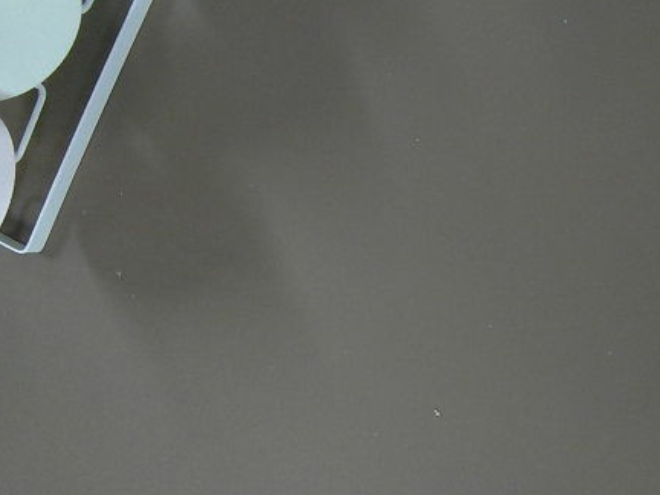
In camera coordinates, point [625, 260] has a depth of 34.4 centimetres.
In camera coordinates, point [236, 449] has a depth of 38.0 centimetres.
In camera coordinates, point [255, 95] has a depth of 37.8 centimetres.
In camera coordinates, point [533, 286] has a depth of 35.2 centimetres.
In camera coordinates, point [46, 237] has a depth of 39.7 centimetres.
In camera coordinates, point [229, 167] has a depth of 38.0 centimetres.
